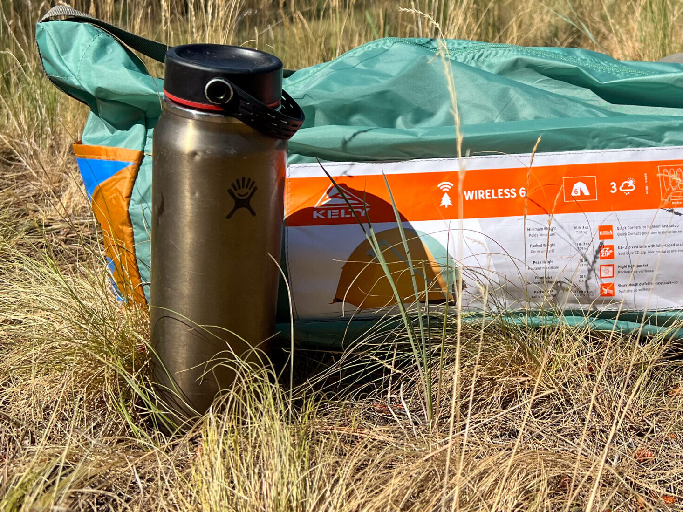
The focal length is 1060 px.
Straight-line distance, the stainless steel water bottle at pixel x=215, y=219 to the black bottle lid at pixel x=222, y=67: 99 mm.
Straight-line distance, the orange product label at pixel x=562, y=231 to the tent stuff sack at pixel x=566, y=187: 33 mm.
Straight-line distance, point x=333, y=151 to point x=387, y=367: 173 mm.
